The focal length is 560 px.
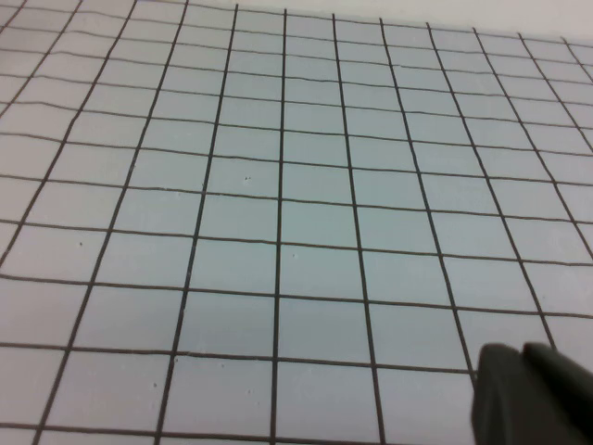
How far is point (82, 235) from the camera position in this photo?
322 mm

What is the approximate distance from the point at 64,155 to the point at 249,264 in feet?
0.492

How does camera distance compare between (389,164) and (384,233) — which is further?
(389,164)

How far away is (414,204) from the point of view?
1.238 ft

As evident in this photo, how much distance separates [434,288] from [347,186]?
9.6 cm

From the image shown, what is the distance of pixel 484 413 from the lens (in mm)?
110

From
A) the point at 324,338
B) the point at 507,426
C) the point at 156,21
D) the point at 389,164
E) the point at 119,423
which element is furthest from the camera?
the point at 156,21

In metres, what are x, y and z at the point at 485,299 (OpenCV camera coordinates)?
(0.109, 0.038, 0.325)

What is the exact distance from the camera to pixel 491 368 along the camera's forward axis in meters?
0.107

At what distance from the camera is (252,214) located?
0.352 meters

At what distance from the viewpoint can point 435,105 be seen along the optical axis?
47.2 cm

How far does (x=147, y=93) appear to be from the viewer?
43.2 cm

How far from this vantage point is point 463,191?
0.394 meters

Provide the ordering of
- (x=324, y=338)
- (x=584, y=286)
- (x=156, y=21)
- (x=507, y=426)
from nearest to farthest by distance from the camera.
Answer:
1. (x=507, y=426)
2. (x=324, y=338)
3. (x=584, y=286)
4. (x=156, y=21)

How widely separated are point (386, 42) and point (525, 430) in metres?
0.508

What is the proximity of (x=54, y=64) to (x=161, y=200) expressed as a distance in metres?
0.180

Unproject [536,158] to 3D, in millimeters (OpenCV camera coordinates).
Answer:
(185, -58, 433)

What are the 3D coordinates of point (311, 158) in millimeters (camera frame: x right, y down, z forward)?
(12, -54, 399)

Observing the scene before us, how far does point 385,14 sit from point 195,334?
1.405 feet

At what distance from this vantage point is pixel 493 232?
367 mm

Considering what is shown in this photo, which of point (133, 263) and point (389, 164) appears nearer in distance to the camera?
point (133, 263)

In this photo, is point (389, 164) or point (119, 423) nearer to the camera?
point (119, 423)

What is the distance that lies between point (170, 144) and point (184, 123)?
0.027 m
